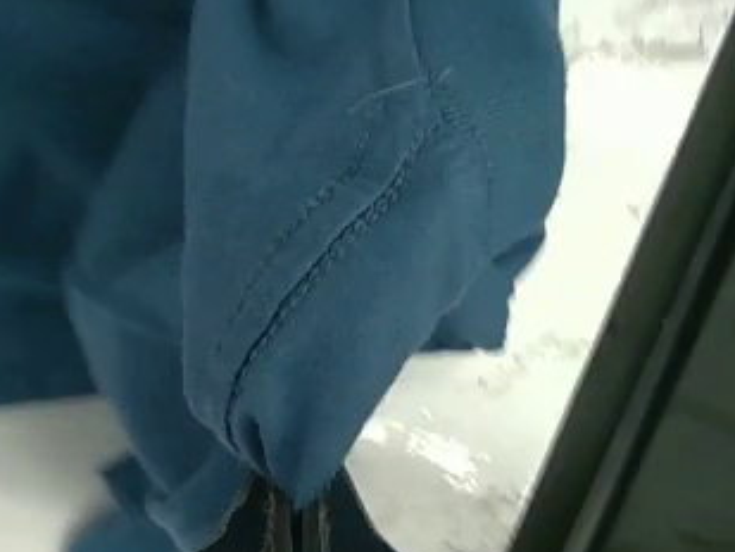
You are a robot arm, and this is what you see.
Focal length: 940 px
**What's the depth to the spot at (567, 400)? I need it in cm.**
About 32.1 cm

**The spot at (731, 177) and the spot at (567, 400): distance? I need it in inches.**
About 3.7 in

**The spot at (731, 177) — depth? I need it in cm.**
About 33.0 cm

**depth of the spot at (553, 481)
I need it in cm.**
About 32.5 cm

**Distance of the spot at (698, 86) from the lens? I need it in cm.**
About 31.9 cm

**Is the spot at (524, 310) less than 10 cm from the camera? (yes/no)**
No

